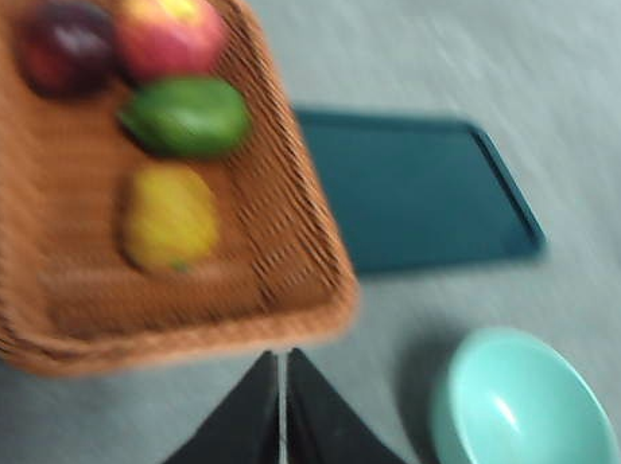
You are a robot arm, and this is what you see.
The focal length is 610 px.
Sliding the dark purple fruit seen at x=65, y=45 toward the green fruit seen at x=179, y=116? Push it right or left, as the camera sees it?
Answer: right
Going straight to the green fruit seen at x=179, y=116 from the dark purple fruit seen at x=65, y=45, does the wrist move toward the image's right or left side?
Answer: right
A horizontal line sweeps down the photo from the top edge. Which of the dark purple fruit seen at x=65, y=45 or the green fruit seen at x=179, y=116 does it touch first?
Answer: the dark purple fruit
